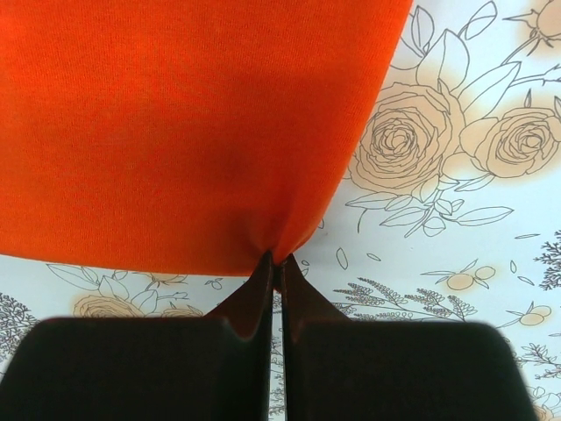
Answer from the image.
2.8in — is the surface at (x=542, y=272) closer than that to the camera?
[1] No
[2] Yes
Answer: 1
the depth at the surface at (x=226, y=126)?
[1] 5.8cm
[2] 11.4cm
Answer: 2
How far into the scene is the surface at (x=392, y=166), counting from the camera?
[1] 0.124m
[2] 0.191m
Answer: 1
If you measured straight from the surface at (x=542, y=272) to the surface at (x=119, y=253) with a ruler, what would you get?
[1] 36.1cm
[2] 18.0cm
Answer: 2
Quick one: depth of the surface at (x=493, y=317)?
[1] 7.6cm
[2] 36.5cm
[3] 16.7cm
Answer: 3
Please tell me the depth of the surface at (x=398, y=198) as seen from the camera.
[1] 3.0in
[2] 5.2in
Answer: 2
